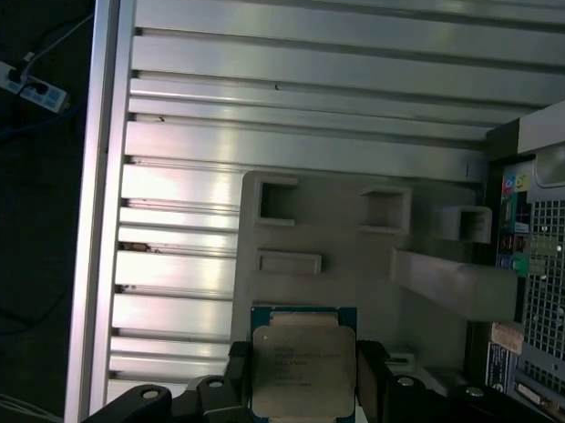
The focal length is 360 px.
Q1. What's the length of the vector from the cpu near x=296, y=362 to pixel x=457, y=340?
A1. about 9.8 in

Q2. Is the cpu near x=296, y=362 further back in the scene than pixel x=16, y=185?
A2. no

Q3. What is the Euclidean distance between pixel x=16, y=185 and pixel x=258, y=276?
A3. about 44.5 in

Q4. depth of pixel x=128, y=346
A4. about 12.8 in

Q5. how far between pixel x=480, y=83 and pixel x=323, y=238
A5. about 8.3 in

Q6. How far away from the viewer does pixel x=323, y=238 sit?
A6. about 12.8 in

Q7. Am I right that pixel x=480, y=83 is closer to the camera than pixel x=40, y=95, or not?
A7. yes

